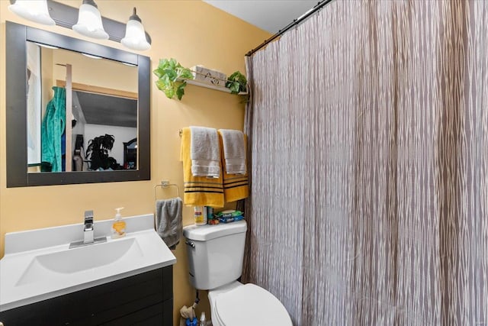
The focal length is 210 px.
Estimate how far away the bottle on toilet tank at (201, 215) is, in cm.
149.0
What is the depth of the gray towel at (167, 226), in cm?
135.4
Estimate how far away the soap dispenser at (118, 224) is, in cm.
119.7
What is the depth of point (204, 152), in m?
1.43
